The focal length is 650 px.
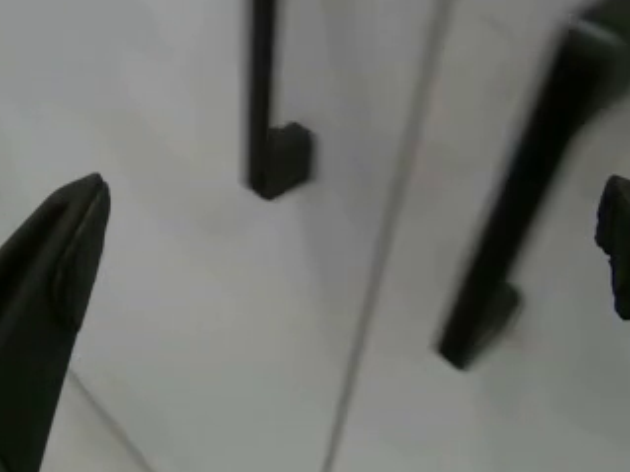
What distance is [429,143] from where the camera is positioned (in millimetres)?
156

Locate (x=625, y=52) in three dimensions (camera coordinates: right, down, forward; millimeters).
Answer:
(47, -28, 98)

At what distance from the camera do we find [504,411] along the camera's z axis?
0.596 feet

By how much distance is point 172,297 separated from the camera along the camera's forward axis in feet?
1.105

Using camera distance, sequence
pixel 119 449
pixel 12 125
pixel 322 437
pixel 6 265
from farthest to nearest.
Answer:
1. pixel 119 449
2. pixel 12 125
3. pixel 322 437
4. pixel 6 265

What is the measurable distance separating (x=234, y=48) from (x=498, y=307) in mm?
110

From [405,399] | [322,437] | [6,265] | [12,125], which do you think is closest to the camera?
[6,265]

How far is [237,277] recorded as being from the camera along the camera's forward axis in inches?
10.56

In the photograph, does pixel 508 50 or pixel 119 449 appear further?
pixel 119 449

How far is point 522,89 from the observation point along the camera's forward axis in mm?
131

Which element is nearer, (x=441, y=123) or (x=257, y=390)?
(x=441, y=123)

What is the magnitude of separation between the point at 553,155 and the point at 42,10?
0.261m

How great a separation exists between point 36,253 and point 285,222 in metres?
0.126

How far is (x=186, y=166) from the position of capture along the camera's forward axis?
0.838ft

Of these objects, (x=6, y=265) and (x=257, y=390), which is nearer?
(x=6, y=265)

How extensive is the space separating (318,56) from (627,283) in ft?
0.319

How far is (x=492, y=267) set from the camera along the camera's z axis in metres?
0.128

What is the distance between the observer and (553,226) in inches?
5.57

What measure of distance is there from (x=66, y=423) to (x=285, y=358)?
0.570 m

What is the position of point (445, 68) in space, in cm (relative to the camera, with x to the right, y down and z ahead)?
(2.9, -3.7, 14.2)

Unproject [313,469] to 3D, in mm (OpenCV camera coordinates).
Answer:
(-1, 109, 305)

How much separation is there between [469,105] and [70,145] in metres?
0.266

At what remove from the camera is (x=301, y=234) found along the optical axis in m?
0.216
